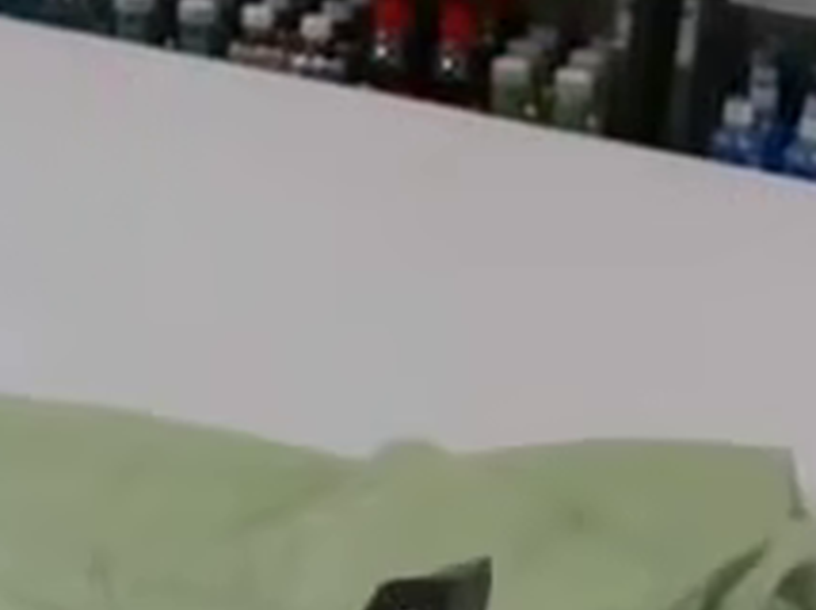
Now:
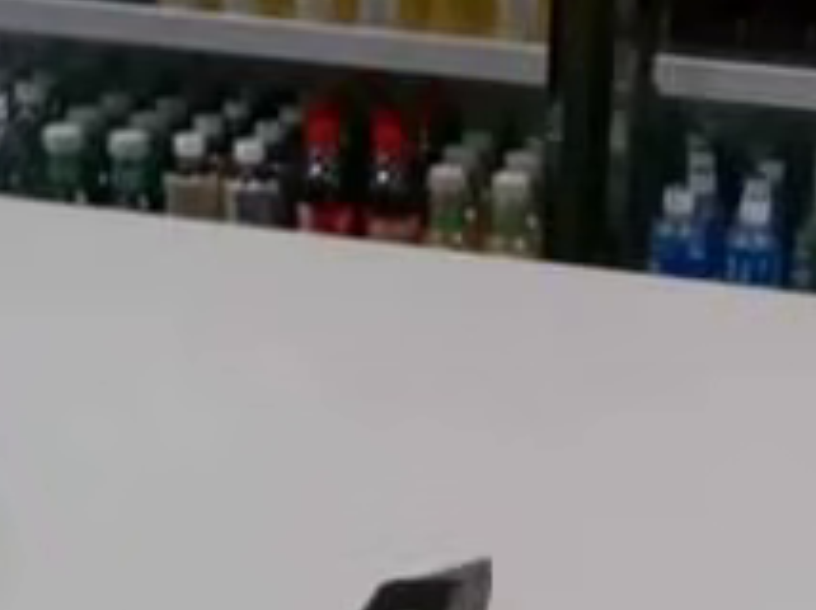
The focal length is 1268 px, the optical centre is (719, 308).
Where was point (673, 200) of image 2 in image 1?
[733, 110]
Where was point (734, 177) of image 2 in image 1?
[796, 93]
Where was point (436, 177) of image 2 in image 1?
[499, 69]
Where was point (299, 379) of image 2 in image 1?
[374, 235]
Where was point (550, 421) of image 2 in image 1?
[617, 296]
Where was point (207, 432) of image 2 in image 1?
[285, 276]
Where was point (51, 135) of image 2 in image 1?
out of view
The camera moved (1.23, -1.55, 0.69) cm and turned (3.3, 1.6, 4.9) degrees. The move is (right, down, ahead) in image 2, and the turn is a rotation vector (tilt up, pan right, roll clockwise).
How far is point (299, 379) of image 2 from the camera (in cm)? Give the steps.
Match in image 1: (374, 235)
Lens distortion: small
Without the rotation = (374, 235) rotated by (-3.3, -1.6, -4.9) degrees = (334, 339)
Disparity in y = 339 - 379 = -40 px
Pixels from centre = 339 - 308 = 31 px
Depth = (focal length * move down - pixels from centre * move ahead) / disparity = (1268 * (-1.55) - 31 * 0.69) / (-40) = (-1965.4 - 21.39) / (-40) = -1986.79 / (-40) = 49.7 cm
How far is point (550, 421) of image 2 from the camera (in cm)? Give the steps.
Match in image 1: (617, 296)
Lens distortion: small
Without the rotation = (617, 296) rotated by (-3.3, -1.6, -4.9) degrees = (584, 379)
Disparity in y = 379 - 421 = -42 px
Pixels from centre = 379 - 308 = 71 px
Depth = (focal length * move down - pixels from centre * move ahead) / disparity = (1268 * (-1.55) - 71 * 0.69) / (-42) = (-1965.4 - 48.99) / (-42) = -2014.39 / (-42) = 48.0 cm
